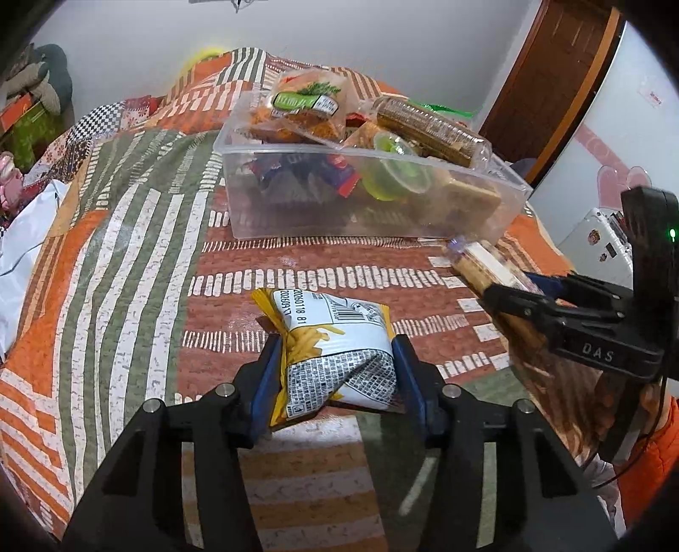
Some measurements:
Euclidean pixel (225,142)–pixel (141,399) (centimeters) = 14.4
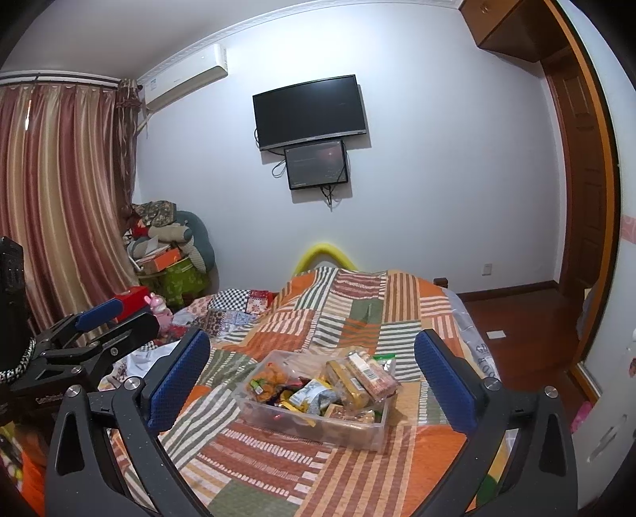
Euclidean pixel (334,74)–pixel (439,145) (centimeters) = 87.5
